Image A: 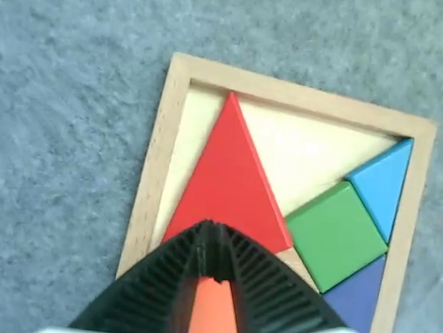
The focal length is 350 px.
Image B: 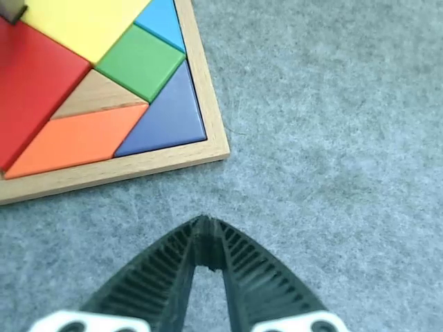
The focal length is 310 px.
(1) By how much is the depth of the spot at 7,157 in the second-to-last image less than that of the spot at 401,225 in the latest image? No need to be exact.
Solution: 1 in
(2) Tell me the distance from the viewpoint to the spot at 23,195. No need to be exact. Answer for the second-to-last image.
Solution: 6 in
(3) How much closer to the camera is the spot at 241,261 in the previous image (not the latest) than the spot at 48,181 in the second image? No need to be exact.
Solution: 2 in
